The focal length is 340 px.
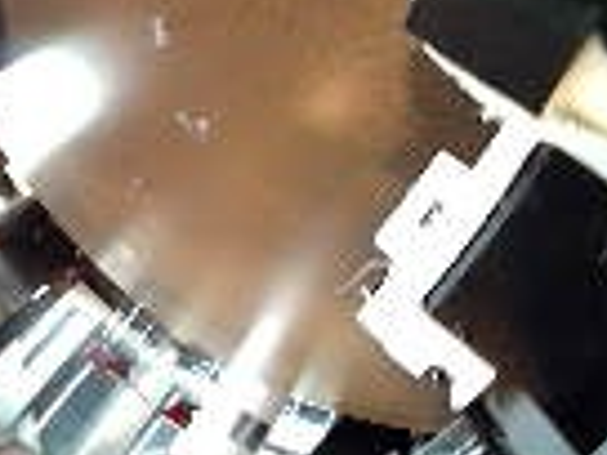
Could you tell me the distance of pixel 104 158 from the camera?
199 mm

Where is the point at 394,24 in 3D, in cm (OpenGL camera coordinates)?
(2.1, 4.5, -6.5)

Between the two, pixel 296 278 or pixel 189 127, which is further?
pixel 296 278

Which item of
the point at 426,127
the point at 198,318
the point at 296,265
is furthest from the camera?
the point at 198,318

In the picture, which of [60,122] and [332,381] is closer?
[60,122]

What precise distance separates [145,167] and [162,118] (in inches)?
1.96

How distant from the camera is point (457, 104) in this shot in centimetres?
7.2

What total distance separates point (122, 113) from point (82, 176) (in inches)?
5.22

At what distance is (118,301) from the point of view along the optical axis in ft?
16.563

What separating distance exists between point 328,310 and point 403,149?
11.5cm

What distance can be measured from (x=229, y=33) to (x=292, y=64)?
2.3cm

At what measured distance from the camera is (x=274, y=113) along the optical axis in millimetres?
103

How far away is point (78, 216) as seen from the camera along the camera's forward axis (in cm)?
34.6

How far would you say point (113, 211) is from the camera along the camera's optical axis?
258mm

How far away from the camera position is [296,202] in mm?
129

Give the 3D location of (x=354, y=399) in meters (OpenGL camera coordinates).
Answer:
(0.043, -0.155, -0.293)

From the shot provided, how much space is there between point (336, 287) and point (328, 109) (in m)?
0.094

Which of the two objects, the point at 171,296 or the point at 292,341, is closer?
the point at 292,341

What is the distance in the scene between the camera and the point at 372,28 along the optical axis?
0.225 ft

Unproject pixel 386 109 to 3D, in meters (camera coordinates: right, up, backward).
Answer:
(0.022, 0.030, -0.083)

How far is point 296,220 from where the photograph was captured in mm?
138

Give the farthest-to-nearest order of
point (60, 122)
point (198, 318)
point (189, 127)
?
point (198, 318), point (60, 122), point (189, 127)
